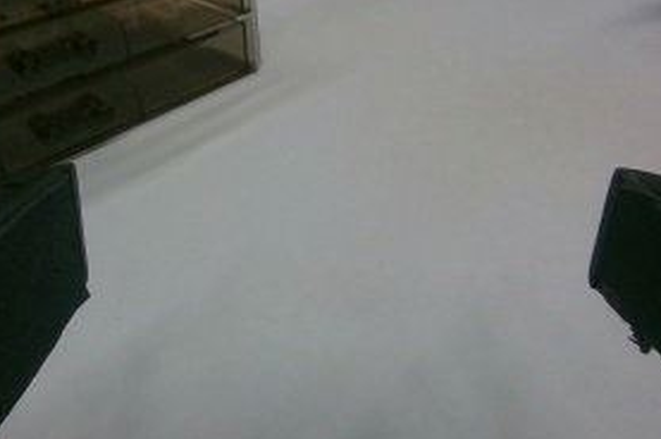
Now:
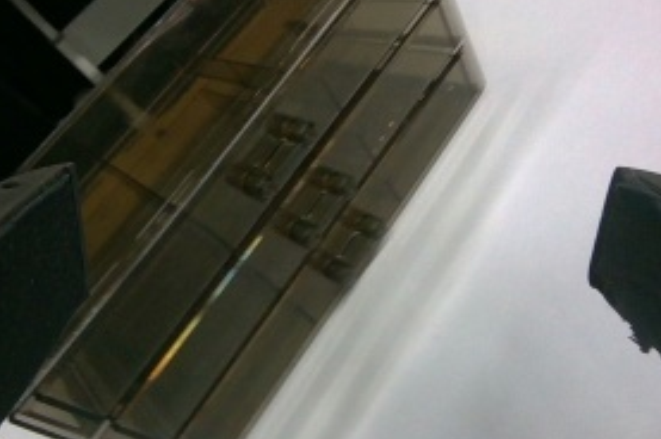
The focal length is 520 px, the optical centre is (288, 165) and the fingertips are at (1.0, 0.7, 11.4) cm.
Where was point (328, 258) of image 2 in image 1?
[44, 123]
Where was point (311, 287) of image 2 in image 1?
[14, 135]
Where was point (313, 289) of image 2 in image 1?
[16, 138]
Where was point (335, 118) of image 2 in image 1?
out of view
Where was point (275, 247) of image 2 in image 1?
out of view
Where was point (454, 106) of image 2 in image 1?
[225, 67]
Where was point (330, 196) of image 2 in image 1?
[72, 52]
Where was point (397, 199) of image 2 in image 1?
[139, 113]
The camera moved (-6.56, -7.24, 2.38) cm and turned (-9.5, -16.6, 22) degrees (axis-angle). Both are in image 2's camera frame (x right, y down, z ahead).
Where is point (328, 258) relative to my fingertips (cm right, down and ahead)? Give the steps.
Match in image 1: (44, 123)
Lens distortion: small
Corrected for the turn = (44, 123) rotated by (9.5, 16.6, -22) degrees = (191, 105)
Disparity in y = 105 - 258 = -153 px
Pixels from centre = 105 - 165 = -60 px
Depth = (focal length * move down - pixels from centre * move ahead) / disparity = (520 * (-7.24) - (-60) * 2.38) / (-153) = (-3764.8 - (-142.8)) / (-153) = -3622 / (-153) = 23.7 cm
Right of the camera = (x - centre x) * depth / focal length = (328 - 288) * 23.7 / 520 = 1.8 cm
Down from the camera = (y - centre y) * depth / focal length = (258 - 165) * 23.7 / 520 = 4.2 cm
From the fingertips = (right, down, depth) - fingertips = (1.8, 4.2, 23.7) - (1.0, 0.7, 11.4) = (0.8, 3.5, 12.3) cm
Between the fingers? no
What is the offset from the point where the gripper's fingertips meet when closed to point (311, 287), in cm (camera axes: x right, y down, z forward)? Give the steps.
Match in image 1: (14, 135)
Lens distortion: small
Corrected for the turn = (14, 135) rotated by (9.5, 16.6, -22) degrees = (173, 125)
Disparity in y = 125 - 287 = -162 px
Pixels from centre = 125 - 165 = -40 px
Depth = (focal length * move down - pixels from centre * move ahead) / disparity = (520 * (-7.24) - (-40) * 2.38) / (-162) = (-3764.8 - (-95.2)) / (-162) = -3669.6 / (-162) = 22.7 cm
Right of the camera = (x - centre x) * depth / focal length = (311 - 288) * 22.7 / 520 = 1.0 cm
Down from the camera = (y - centre y) * depth / focal length = (287 - 165) * 22.7 / 520 = 5.3 cm
From the fingertips = (right, down, depth) - fingertips = (1.0, 5.3, 22.7) - (1.0, 0.7, 11.4) = (0.0, 4.6, 11.3) cm
Between the fingers? no
